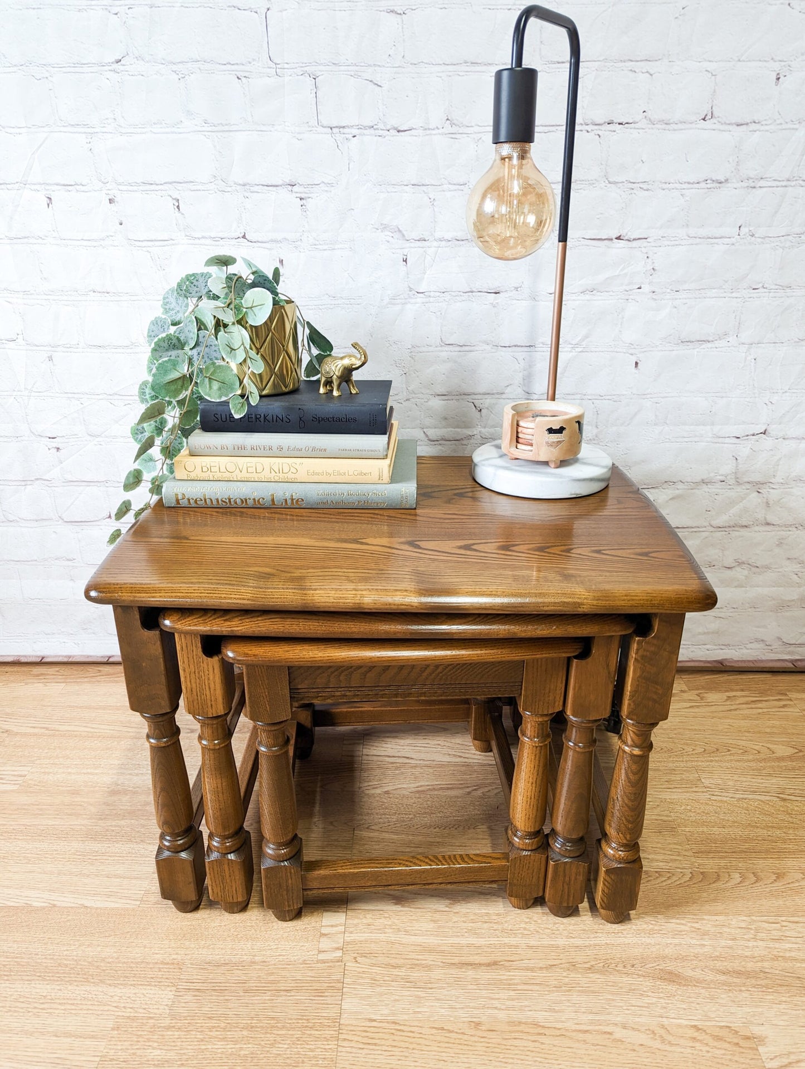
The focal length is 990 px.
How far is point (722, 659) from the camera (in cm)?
150.1
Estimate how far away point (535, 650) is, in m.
0.948
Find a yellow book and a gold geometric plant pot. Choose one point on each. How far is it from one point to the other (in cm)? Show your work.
Yellow book: pixel (287, 468), depth: about 107.6 cm
Gold geometric plant pot: pixel (276, 352), depth: about 110.5 cm
Gap across the image: about 13.3 cm
Depth gap = 110.5 - 107.6 = 2.9 cm
Total distance = sqrt(gap across the image^2 + depth gap^2) = sqrt(13.3^2 + 2.9^2) = 13.6 cm
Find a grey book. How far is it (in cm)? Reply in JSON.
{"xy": [302, 489], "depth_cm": 107.5}
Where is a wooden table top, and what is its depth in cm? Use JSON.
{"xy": [414, 555], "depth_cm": 97.9}
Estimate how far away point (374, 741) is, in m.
1.353
